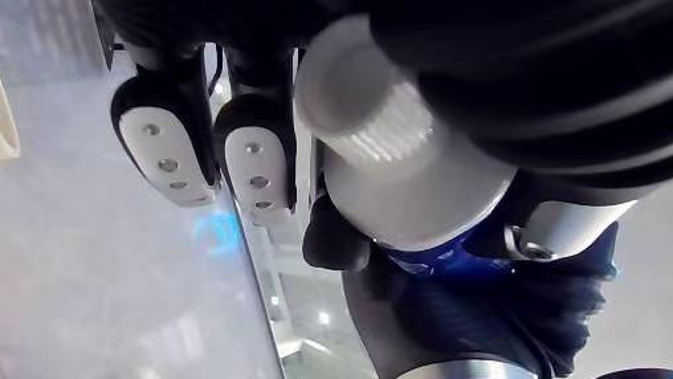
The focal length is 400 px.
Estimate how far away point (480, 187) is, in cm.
8.0
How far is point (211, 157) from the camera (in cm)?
10.9
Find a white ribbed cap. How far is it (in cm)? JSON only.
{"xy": [380, 133], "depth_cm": 7.2}
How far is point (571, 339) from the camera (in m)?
0.14
